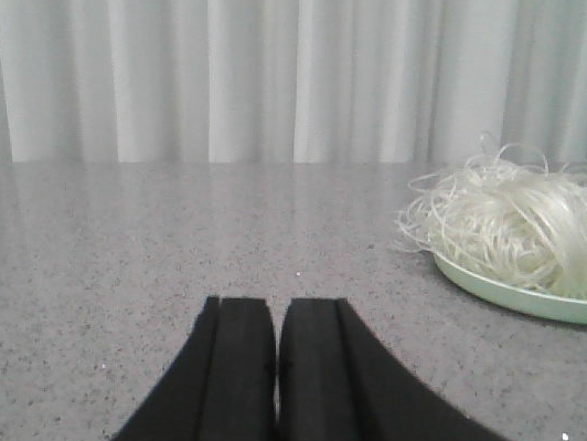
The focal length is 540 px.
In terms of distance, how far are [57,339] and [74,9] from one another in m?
0.564

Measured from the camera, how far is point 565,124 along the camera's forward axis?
80.4 centimetres

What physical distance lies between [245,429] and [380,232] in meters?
0.446

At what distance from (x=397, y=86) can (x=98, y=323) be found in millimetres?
568

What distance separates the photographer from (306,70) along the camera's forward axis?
2.488 ft

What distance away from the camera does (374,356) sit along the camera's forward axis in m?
0.092

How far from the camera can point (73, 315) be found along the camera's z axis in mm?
353

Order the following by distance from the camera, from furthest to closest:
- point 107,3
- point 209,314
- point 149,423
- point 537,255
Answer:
point 107,3, point 537,255, point 209,314, point 149,423

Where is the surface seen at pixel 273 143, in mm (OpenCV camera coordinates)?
(-31, -116, 809)

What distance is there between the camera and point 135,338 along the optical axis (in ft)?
1.072

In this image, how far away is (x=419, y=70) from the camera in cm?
78.0

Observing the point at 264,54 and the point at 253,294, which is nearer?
the point at 253,294

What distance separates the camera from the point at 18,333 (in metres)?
0.331

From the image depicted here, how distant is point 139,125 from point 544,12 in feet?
1.947

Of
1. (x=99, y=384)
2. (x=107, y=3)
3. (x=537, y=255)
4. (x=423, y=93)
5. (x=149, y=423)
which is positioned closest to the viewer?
(x=149, y=423)

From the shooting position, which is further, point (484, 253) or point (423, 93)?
point (423, 93)

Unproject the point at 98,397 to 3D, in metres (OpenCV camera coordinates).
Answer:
(-0.098, 0.089, 0.274)

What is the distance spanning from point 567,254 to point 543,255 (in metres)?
0.015

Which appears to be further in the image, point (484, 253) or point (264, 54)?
point (264, 54)

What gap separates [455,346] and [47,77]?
2.209 feet

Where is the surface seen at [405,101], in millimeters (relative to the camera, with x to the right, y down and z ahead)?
(161, -172, 781)

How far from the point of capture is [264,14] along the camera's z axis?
2.458 feet

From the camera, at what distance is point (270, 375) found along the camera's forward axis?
91mm
